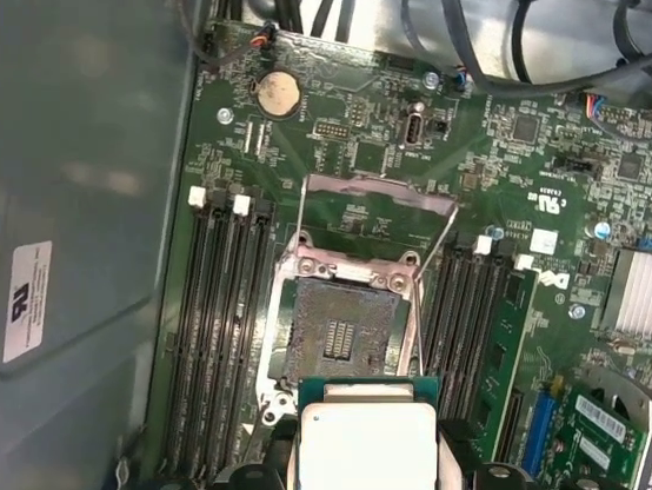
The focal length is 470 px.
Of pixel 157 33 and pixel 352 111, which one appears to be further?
pixel 352 111

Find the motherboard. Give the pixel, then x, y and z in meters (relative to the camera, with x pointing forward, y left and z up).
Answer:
[366, 146], at (0.232, -0.020, 0.048)

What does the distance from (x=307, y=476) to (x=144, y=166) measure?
13.2 centimetres

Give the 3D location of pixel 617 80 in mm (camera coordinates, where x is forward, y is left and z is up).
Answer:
(241, -153, 86)

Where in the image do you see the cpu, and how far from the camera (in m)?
[366, 465], 0.144 m

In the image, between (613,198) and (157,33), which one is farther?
(613,198)

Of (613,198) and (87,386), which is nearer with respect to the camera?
(87,386)

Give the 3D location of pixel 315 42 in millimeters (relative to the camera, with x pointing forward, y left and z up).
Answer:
(227, 5, 97)

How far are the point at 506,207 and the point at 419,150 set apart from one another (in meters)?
0.054

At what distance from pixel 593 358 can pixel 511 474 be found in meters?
0.168

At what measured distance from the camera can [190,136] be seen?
230 mm

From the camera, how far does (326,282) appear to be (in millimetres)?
232

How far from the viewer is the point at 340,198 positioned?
0.766 ft

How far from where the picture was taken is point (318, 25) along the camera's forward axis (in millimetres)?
239

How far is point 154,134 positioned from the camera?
19.5 centimetres

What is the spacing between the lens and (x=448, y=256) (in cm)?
23.1

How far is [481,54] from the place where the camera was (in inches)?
9.45

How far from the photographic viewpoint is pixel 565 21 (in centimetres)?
24.0

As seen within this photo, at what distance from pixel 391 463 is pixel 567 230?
160mm
